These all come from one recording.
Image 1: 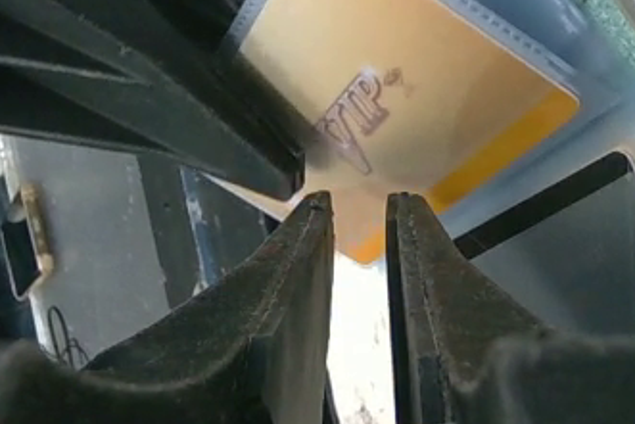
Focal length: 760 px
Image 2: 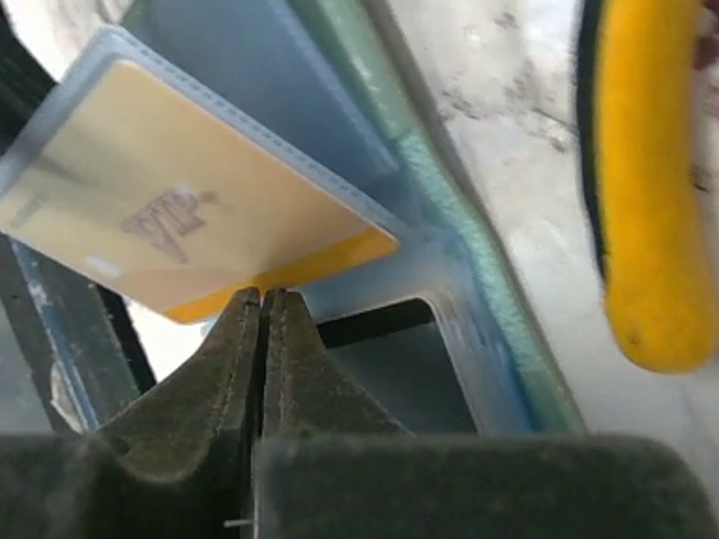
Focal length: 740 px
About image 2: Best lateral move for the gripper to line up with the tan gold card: left.
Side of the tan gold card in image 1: right.
